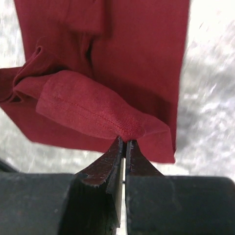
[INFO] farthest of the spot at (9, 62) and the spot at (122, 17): The spot at (9, 62).
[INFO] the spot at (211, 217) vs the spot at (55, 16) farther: The spot at (55, 16).
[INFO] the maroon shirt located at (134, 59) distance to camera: 0.24 m.
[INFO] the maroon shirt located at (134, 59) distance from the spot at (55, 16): 0.12 m.
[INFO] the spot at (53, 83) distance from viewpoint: 0.18 m.
